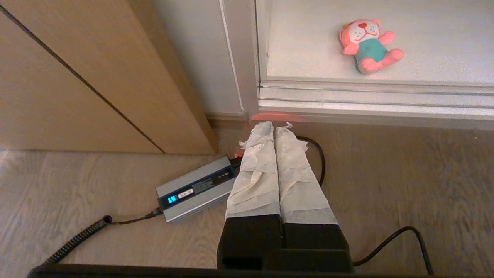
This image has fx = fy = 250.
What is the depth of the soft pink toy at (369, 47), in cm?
73.2
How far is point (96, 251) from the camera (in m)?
0.667
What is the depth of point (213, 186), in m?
0.660
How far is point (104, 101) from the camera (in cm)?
47.9
